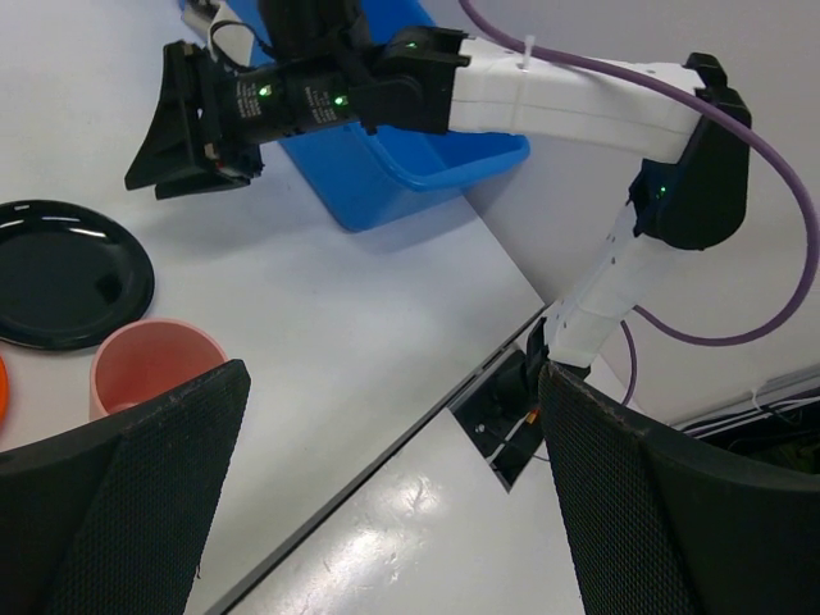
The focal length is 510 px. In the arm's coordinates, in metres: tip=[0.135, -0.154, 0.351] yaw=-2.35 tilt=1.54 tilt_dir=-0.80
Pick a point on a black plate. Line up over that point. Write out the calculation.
Black plate: pixel (74, 272)
Where the gripper would land: (143, 561)
Error right in the picture ≈ -0.128 m
Error up in the picture ≈ 0.218 m
Picture right, in the arm's axes = (cos(yaw), sin(yaw)) = (cos(-2.35), sin(-2.35)) = (-0.703, -0.711)
Picture up, in the arm's axes = (-sin(yaw), cos(yaw)) = (0.711, -0.703)
Move = error right × picture right + error up × picture up = -0.128 × (-0.703, -0.711) + 0.218 × (0.711, -0.703) = (0.245, -0.062) m
Goal = tip + move = (0.135, -0.154) + (0.245, -0.062) = (0.380, -0.216) m
Length of the move = √(0.245² + (-0.062)²) = 0.253 m
Lined up already (within 0.02 m)? 0.253 ≥ 0.02, so no
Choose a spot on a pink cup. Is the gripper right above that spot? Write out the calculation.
Pink cup: pixel (149, 358)
Where the gripper would land: (143, 561)
Error right in the picture ≈ -0.049 m
Error up in the picture ≈ 0.120 m
Picture right, in the arm's axes = (cos(yaw), sin(yaw)) = (cos(-2.35), sin(-2.35)) = (-0.703, -0.711)
Picture up, in the arm's axes = (-sin(yaw), cos(yaw)) = (0.711, -0.703)
Move = error right × picture right + error up × picture up = -0.049 × (-0.703, -0.711) + 0.120 × (0.711, -0.703) = (0.120, -0.050) m
Goal = tip + move = (0.135, -0.154) + (0.120, -0.050) = (0.255, -0.204) m
Length of the move = √(0.120² + (-0.050)²) = 0.130 m
Lined up (within 0.02 m)? 0.130 ≥ 0.02, so no
